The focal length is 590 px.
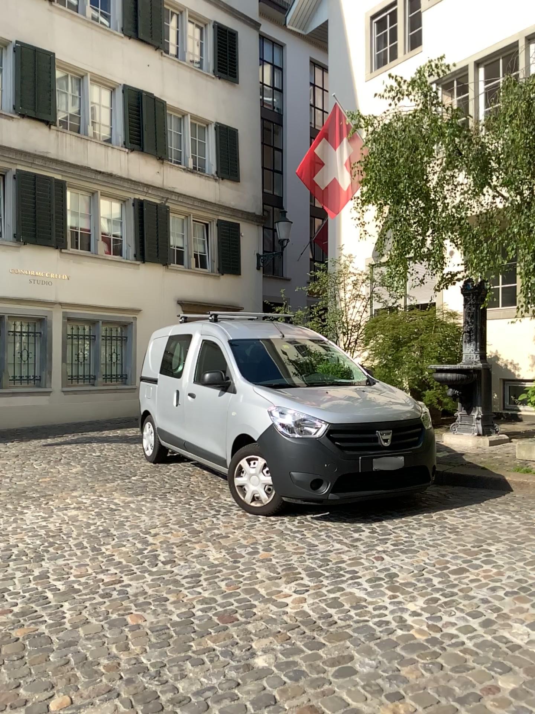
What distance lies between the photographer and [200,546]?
13.5 ft

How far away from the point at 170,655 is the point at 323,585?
104cm

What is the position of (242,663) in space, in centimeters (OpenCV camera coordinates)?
(-11, 135, 260)

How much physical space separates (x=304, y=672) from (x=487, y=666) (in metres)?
0.78

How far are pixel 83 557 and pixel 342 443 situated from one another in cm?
217

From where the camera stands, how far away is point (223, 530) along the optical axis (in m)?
4.48

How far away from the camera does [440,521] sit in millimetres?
4523

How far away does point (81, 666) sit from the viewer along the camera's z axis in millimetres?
2611

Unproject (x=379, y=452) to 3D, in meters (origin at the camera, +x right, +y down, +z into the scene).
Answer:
(0.93, 0.81, 4.98)

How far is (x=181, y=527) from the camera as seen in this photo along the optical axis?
455 cm

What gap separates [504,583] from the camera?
3.34 meters

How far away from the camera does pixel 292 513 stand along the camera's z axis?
16.1 ft

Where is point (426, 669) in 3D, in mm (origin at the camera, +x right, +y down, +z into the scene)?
(664, 1323, 2496)

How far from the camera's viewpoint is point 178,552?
13.1 ft

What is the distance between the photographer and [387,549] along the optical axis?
3.95 m
